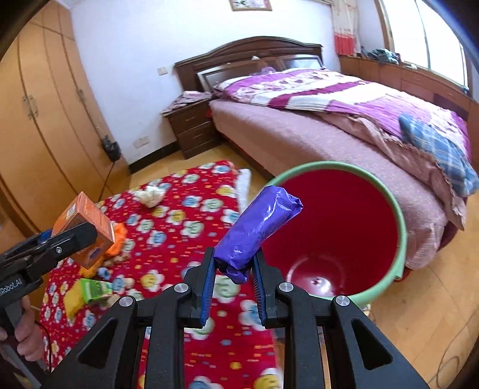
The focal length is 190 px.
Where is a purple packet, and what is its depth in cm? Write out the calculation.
Pixel: (273, 207)
Edges: (223, 273), (286, 191)
Size in pixels = sqrt((286 - 223)^2 + (273 - 191)^2) = 103 px
Physical size: about 6.8 cm
Distance from the camera = focal length * physical size / size in pixels = 190 * 6.8 / 103 = 12.5 cm
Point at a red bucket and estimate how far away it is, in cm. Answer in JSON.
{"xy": [359, 217], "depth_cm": 28.2}
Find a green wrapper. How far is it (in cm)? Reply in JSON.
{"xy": [93, 291], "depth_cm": 22.4}
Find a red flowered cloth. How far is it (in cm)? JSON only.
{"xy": [230, 354], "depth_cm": 15.0}
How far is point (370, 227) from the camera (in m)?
0.261
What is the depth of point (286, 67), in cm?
179.1
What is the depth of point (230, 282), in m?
0.212
